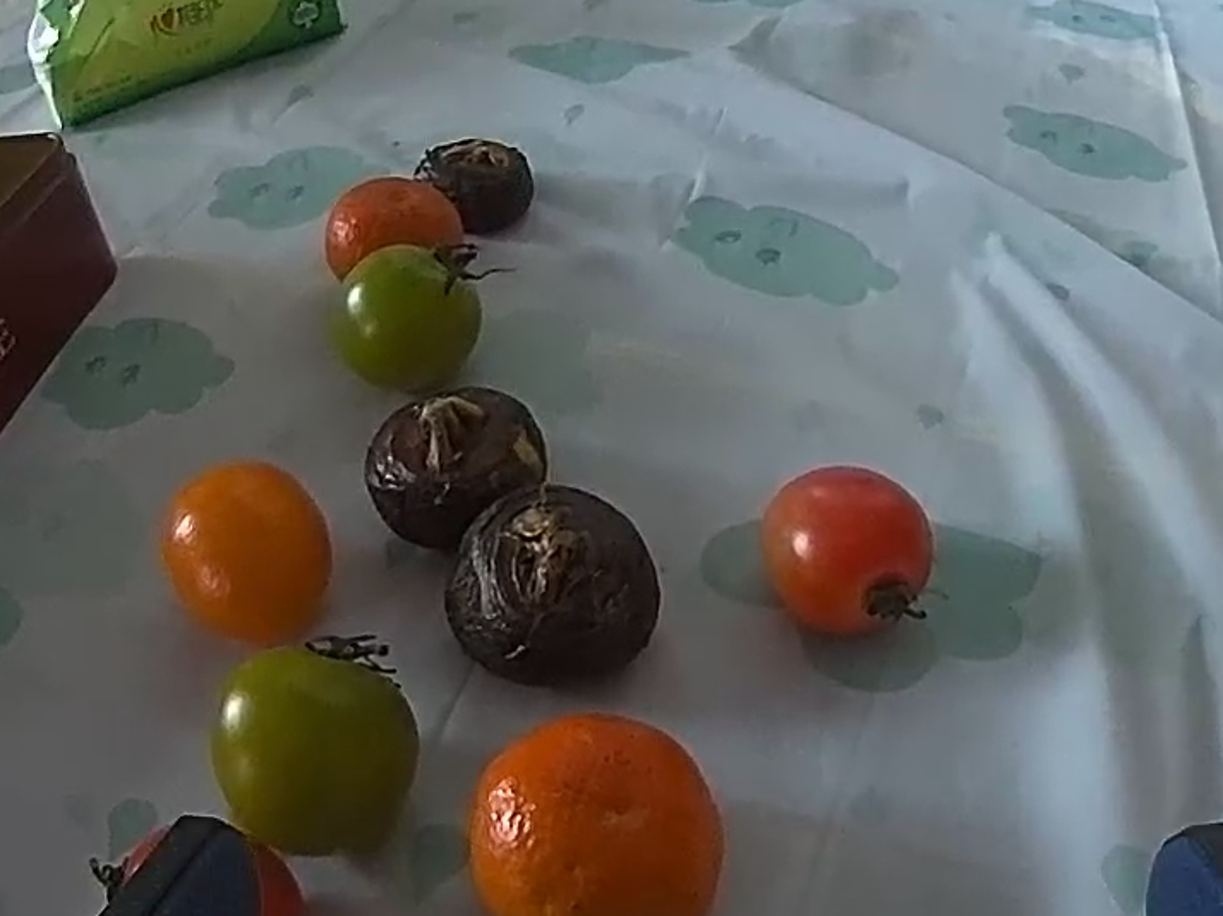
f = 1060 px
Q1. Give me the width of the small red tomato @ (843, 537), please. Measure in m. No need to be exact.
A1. 0.03 m

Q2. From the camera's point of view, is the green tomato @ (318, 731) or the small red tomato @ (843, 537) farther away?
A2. the small red tomato

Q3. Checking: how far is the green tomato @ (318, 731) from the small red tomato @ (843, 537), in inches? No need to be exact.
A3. 4 in

